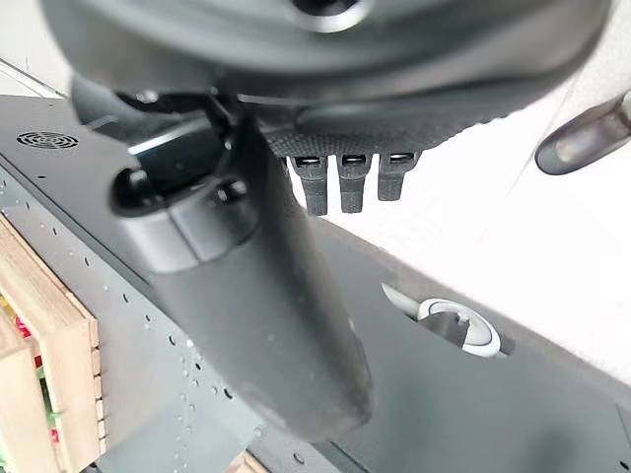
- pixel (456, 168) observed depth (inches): 19.1
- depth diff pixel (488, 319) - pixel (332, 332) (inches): 17.3
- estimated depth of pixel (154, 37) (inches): 1.7
